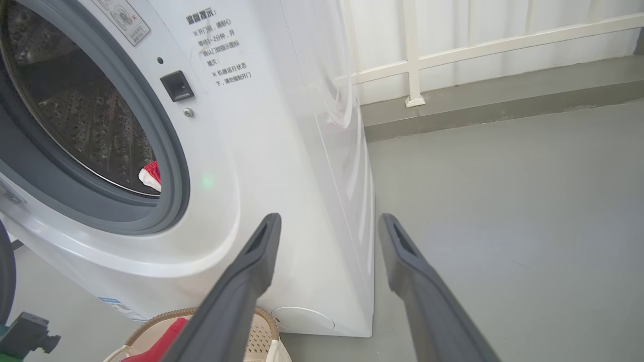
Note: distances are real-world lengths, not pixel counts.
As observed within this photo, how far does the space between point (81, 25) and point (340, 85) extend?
0.29 m

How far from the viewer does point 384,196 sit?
73.0cm

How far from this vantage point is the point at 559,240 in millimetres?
473

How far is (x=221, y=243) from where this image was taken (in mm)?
311

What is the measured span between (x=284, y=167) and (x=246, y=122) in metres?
0.05

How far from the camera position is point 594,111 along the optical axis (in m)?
0.75

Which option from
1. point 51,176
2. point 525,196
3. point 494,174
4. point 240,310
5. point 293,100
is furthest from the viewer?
point 494,174

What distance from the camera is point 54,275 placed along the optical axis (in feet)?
2.61

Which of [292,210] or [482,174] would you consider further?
[482,174]

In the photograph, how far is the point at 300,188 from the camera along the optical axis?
0.721 ft

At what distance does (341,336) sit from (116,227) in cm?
40.9

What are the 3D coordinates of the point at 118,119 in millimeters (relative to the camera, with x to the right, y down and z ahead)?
(-470, -137, 549)

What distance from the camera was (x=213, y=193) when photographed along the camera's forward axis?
0.27m

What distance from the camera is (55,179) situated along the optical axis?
0.36 m

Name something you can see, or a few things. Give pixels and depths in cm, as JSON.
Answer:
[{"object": "drum", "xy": [85, 115], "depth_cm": 49.3}]

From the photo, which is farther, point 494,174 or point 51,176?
point 494,174

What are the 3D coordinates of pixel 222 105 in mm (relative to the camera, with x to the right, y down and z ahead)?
(-76, -56, 184)

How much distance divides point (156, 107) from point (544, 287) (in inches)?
24.38
